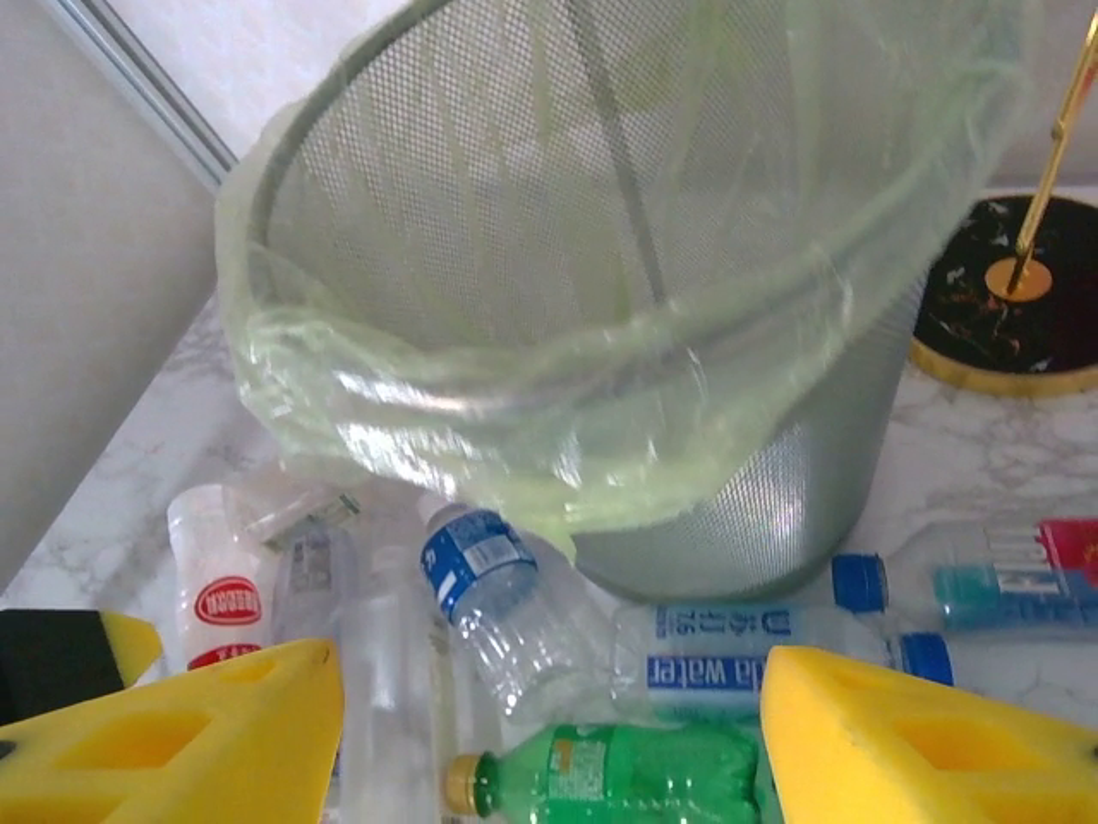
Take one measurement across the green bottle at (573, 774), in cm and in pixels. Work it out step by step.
True span ≈ 15.8 cm
Edges: (448, 774), (755, 774)
Span in the image = 755 - 448 = 307 px
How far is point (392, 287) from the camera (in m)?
0.32
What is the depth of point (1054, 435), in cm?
38.9
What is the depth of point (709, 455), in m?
0.18
